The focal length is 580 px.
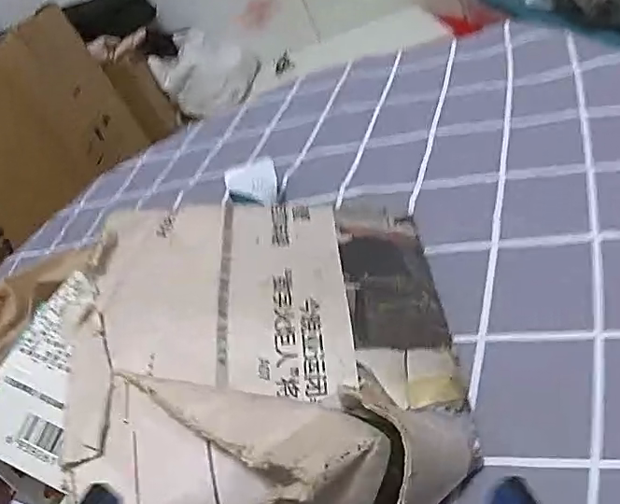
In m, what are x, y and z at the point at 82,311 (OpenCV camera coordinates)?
(-0.067, 0.016, 0.161)

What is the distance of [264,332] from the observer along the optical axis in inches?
5.94

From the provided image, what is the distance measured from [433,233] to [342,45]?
1260 millimetres

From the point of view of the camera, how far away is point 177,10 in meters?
1.361

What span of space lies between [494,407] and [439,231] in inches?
2.97

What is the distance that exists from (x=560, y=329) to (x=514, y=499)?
65 millimetres

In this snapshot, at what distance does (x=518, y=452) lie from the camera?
12.5 centimetres

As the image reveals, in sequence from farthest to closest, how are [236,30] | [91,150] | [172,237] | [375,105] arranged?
[236,30]
[91,150]
[375,105]
[172,237]

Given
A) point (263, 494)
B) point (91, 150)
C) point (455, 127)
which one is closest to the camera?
point (263, 494)

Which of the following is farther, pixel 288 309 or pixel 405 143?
pixel 405 143

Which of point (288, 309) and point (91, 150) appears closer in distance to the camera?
point (288, 309)

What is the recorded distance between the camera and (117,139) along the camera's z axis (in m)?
1.005

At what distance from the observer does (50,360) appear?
0.496ft

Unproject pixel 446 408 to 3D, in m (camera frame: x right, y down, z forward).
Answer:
(0.033, 0.037, 0.132)

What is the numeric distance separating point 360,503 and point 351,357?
4.4cm

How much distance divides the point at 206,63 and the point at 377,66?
1.018 m

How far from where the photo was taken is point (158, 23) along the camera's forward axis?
137.0cm

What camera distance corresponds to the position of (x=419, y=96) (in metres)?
0.279

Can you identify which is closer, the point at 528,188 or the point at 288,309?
the point at 288,309

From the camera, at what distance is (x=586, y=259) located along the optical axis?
160 millimetres

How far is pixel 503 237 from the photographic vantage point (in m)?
0.181

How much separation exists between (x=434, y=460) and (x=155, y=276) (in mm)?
98

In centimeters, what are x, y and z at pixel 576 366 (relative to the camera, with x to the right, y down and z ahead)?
(6.9, 2.8, 13.5)
